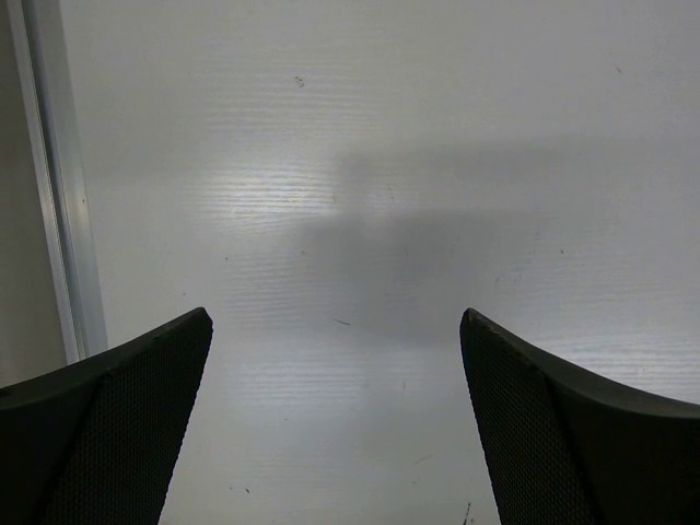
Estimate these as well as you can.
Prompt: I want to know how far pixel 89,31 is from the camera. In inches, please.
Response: It's 11.1 in away.

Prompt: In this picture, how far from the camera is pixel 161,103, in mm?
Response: I'd estimate 289 mm.

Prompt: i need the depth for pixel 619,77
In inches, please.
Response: Roughly 11.3 in from the viewpoint.

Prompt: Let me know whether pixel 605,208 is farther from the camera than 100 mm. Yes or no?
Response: Yes.

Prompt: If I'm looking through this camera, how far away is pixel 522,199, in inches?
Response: Around 11.8 in.

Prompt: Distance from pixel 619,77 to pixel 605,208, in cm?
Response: It comes to 8.8 cm.

